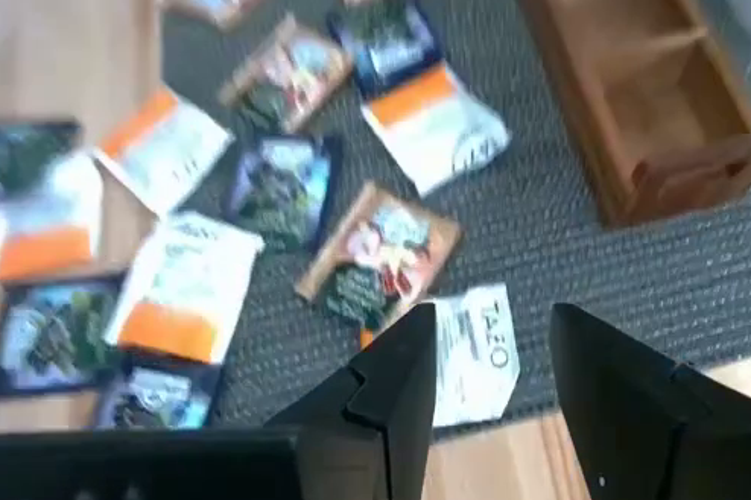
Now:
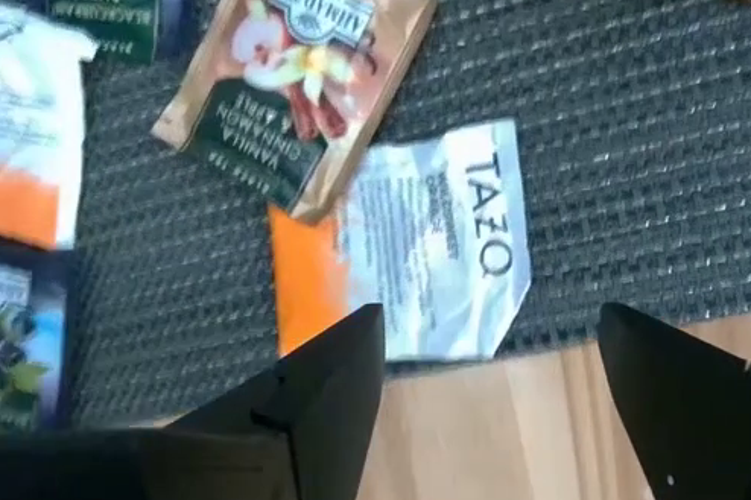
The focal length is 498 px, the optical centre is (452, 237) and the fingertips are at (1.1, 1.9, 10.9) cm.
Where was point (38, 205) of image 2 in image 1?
[204, 336]
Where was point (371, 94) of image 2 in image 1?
[427, 271]
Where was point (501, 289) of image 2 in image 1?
[502, 376]
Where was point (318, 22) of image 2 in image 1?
[399, 234]
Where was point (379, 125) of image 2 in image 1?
[429, 287]
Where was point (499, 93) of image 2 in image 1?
[495, 271]
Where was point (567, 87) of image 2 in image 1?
[531, 268]
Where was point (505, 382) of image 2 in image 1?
[507, 440]
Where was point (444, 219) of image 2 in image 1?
[469, 336]
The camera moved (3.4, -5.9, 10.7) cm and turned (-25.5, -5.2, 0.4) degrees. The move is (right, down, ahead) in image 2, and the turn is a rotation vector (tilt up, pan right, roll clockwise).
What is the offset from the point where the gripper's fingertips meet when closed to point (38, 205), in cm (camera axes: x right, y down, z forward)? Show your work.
In image 1: (204, 336)
Lens distortion: small
With the camera's turn undone = (204, 336) rotated by (25.5, 5.2, -0.4) degrees = (256, 112)
Disparity in x = 256 − 38 = 218 px
Pixels from centre = 256 − 452 = -196 px
Depth = (focal length × move right − pixels from centre × move ahead) ÷ disparity = (498 × 3.4 − (-196) × 10.7) ÷ 218 = (1693.2 − (-2097.2)) ÷ 218 = 3790.4 ÷ 218 = 17.4 cm
Right of the camera ≈ -14.7 cm
Down from the camera ≈ -1.1 cm
Offset = (right, down, depth) − fingertips = (-14.7, -1.1, 17.4) − (1.1, 1.9, 10.9) = (-15.8, -3.0, 6.5) cm
Between the fingers? no
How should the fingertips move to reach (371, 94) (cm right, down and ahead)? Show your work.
In image 1: (427, 271)
Lens distortion: small
With the camera's turn undone = (427, 271) rotated by (25.5, 5.2, -0.4) degrees = (472, 40)
Disparity in x = 472 − 371 = 101 px
Pixels from centre = 472 − 452 = 20 px
Depth = (focal length × move right − pixels from centre × move ahead) ÷ disparity = (498 × 3.4 − 20 × 10.7) ÷ 101 = (1693.2 − 214) ÷ 101 = 1479.2 ÷ 101 = 14.6 cm
Right of the camera = (x − centre x) × depth ÷ focal length = (371 − 452) × 14.6 ÷ 498 = -2.4 cm
Down from the camera = (y − centre y) × depth ÷ focal length = (94 − 237) × 14.6 ÷ 498 = -4.2 cm
Offset = (right, down, depth) − fingertips = (-2.4, -4.2, 14.6) − (1.1, 1.9, 10.9) = (-3.5, -6.1, 3.7) cm
Between the fingers? no
